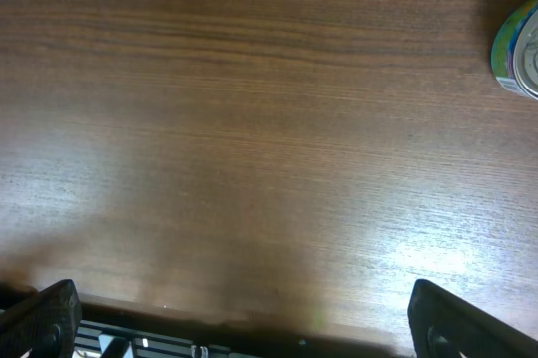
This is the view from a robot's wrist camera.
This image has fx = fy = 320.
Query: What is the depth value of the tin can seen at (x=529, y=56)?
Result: approx. 0.213 m
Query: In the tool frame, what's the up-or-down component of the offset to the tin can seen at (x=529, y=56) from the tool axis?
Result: up by 0.057 m
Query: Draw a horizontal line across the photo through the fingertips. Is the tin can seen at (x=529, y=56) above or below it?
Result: above
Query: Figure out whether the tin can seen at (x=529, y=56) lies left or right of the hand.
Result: right
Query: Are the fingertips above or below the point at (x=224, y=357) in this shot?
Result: above
